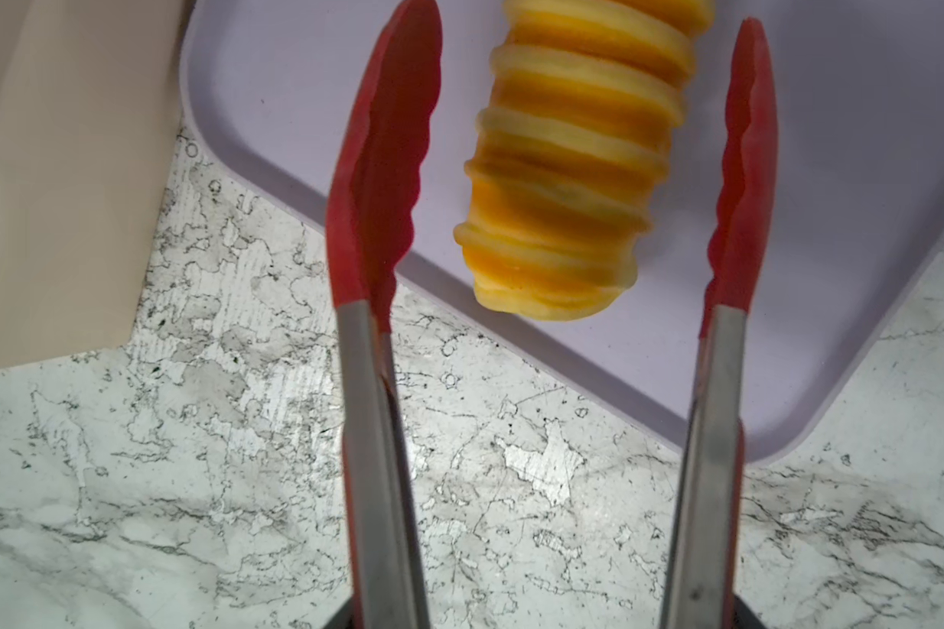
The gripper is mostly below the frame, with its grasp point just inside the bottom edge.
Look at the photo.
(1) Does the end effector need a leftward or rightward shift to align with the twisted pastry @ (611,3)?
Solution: right
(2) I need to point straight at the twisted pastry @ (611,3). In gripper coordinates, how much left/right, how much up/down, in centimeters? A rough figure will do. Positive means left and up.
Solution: (-2, 10)
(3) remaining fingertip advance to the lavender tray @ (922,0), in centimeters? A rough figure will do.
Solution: 14
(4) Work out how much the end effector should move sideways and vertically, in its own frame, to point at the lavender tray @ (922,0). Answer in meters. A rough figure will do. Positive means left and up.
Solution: (-0.13, 0.10)
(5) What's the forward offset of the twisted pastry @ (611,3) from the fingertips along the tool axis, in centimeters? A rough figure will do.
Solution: 9
